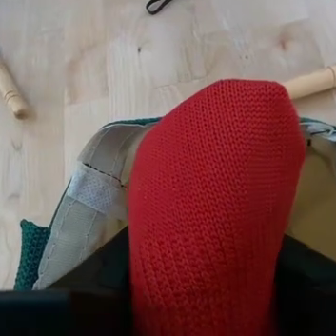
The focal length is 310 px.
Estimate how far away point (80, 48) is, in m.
0.319
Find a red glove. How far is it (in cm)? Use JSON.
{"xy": [210, 194], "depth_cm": 6.6}
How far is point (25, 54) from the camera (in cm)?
33.8
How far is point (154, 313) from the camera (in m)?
0.064
